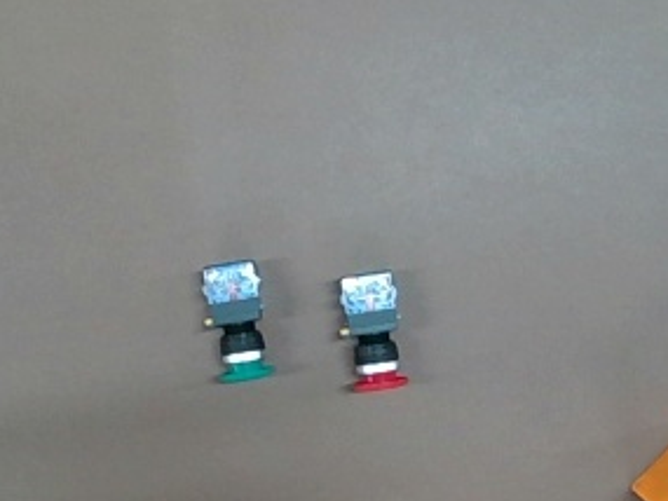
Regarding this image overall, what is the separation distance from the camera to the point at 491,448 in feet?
2.040

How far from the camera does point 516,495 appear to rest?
62.2cm

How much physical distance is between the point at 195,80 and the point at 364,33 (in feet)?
0.377

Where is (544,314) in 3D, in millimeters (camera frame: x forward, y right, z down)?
(620, 143, 45)

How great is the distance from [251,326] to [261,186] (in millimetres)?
95

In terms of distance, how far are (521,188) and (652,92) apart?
0.345 ft

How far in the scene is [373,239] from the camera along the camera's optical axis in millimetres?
620

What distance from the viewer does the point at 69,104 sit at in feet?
2.029

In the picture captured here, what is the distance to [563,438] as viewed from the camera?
0.621 meters

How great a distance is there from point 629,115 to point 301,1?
228mm

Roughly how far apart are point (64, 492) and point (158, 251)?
0.605ft

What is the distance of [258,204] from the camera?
0.620 m

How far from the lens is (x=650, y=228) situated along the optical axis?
0.618 m

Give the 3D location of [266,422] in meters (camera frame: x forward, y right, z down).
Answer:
(0.622, -0.047, 0.120)

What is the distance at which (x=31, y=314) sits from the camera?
62.2 cm

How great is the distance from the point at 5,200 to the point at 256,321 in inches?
7.42

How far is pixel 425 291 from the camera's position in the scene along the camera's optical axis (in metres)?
0.620

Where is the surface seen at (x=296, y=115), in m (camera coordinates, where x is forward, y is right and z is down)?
(0.618, -0.025, -0.087)
